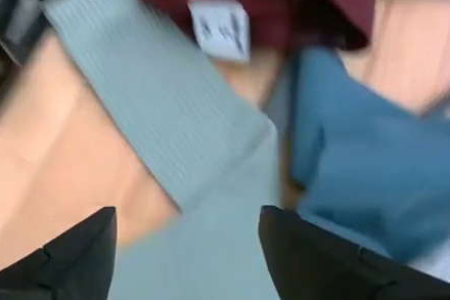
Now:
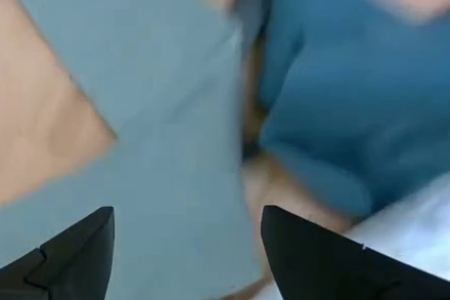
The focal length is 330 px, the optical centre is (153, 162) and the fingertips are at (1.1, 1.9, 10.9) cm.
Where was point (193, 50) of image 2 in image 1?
[237, 140]
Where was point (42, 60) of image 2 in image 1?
[117, 147]
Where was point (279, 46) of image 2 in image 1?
[306, 135]
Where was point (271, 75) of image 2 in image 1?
[301, 159]
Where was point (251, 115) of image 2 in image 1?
[287, 192]
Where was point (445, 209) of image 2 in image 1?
out of view
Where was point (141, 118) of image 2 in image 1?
[199, 193]
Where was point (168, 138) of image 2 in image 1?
[222, 211]
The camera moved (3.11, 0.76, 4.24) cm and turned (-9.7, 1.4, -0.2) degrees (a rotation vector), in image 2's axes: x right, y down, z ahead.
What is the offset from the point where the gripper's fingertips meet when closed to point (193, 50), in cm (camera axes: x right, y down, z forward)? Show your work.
Same point in image 1: (237, 140)
Lens distortion: small
Without the rotation = (237, 140) rotated by (9.7, -1.4, 0.2) degrees = (231, 83)
Disparity in x = 231 - 193 = 38 px
Pixels from centre = 231 - 153 = 78 px
Depth = (focal length * move right - pixels from centre * move ahead) / disparity = (330 * 3.11 - 78 * 4.24) / 38 = (1026.3 - 330.72) / 38 = 695.58 / 38 = 18.3 cm
Right of the camera = (x - centre x) * depth / focal length = (193 - 153) * 18.3 / 330 = 2.2 cm
Down from the camera = (y - centre y) * depth / focal length = (50 - 162) * 18.3 / 330 = -6.2 cm
Offset = (right, down, depth) - fingertips = (2.2, -6.2, 18.3) - (1.1, 1.9, 10.9) = (1.1, -8.1, 7.4) cm
Would the fingertips close on that exact spot? no
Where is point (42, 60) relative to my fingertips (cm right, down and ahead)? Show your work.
Same point in image 1: (117, 147)
Lens distortion: small
Without the rotation = (117, 147) rotated by (9.7, -1.4, 0.2) degrees = (108, 90)
Disparity in x = 108 - 42 = 66 px
Pixels from centre = 108 - 153 = -45 px
Depth = (focal length * move right - pixels from centre * move ahead) / disparity = (330 * 3.11 - (-45) * 4.24) / 66 = (1026.3 - (-190.8)) / 66 = 1217.1 / 66 = 18.4 cm
Right of the camera = (x - centre x) * depth / focal length = (42 - 153) * 18.4 / 330 = -6.2 cm
Down from the camera = (y - centre y) * depth / focal length = (60 - 162) * 18.4 / 330 = -5.7 cm
Offset = (right, down, depth) - fingertips = (-6.2, -5.7, 18.4) - (1.1, 1.9, 10.9) = (-7.3, -7.6, 7.5) cm
Would the fingertips close on that exact spot? no
